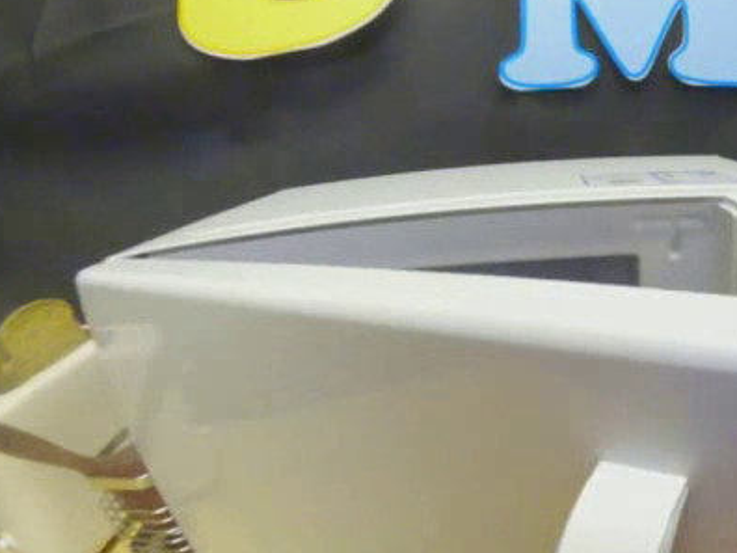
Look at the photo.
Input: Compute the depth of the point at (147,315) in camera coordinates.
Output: I'd say 9.9 in.
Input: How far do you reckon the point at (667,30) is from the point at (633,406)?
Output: It comes to 27.9 in.
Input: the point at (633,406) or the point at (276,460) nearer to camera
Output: The point at (633,406) is closest.
